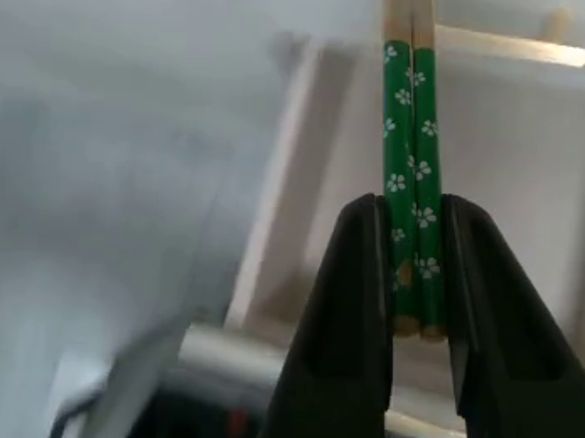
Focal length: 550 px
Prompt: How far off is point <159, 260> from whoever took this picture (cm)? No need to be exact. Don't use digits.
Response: one hundred twelve centimetres

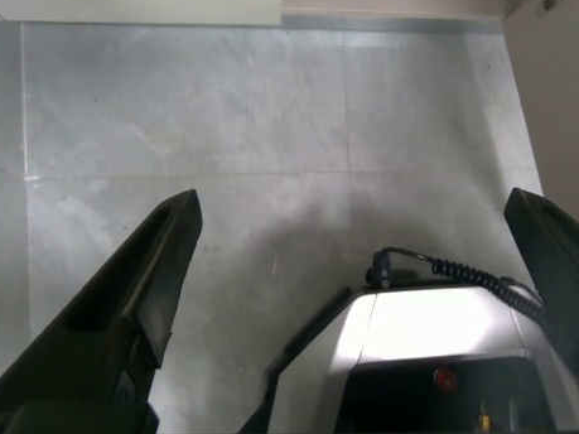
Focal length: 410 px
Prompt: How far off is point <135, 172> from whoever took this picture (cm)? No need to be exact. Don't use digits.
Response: seventy-three centimetres

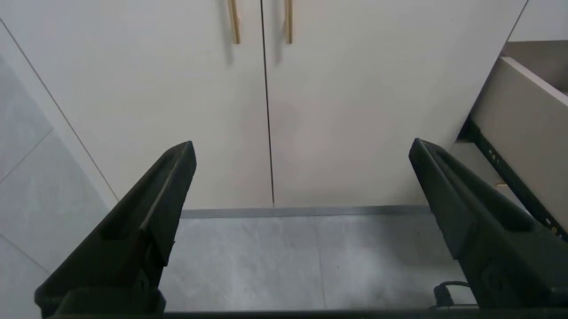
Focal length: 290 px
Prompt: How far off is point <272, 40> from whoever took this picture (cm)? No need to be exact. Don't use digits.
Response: forty-five centimetres

